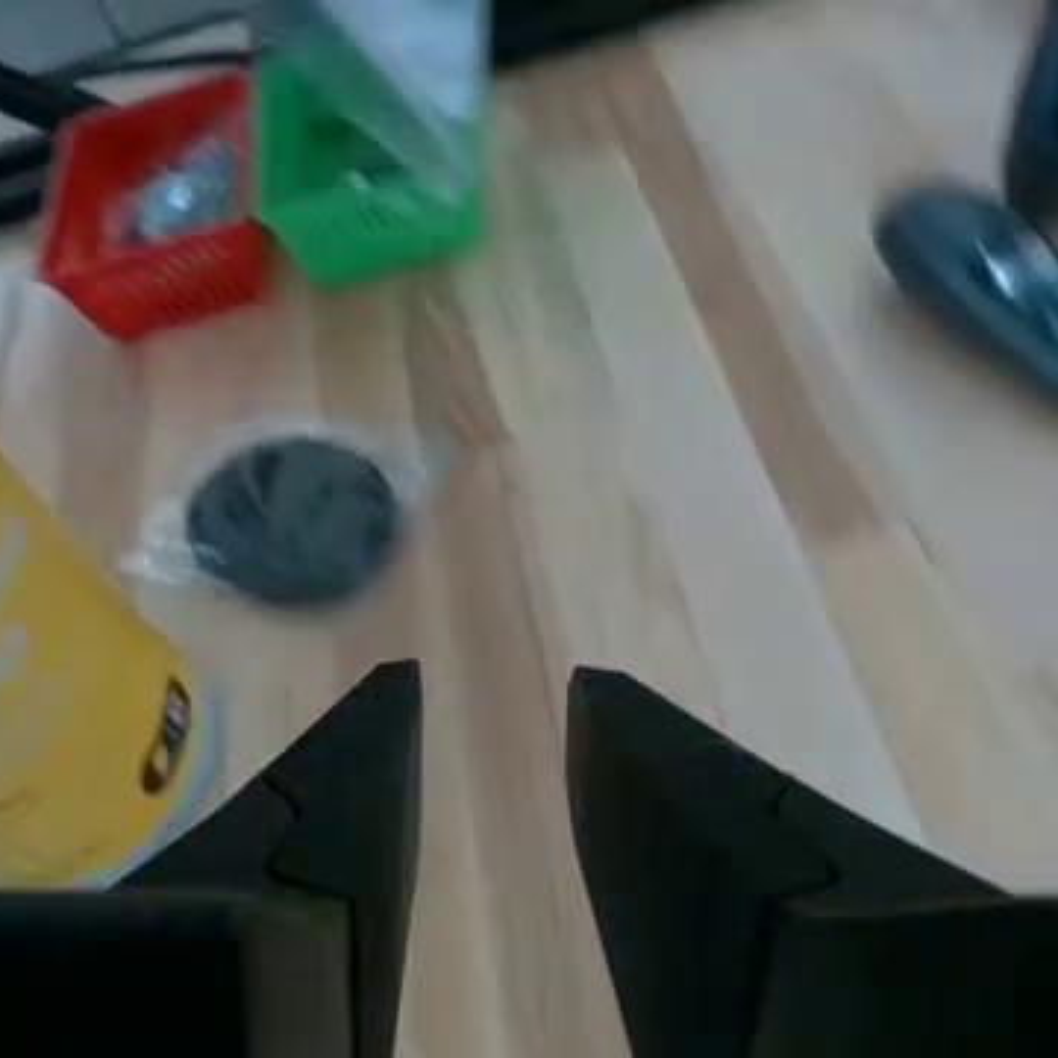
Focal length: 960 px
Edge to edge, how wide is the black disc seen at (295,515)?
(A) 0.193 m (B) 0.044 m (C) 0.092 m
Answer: (C) 0.092 m
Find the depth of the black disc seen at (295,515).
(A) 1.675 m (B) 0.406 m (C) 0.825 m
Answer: (B) 0.406 m
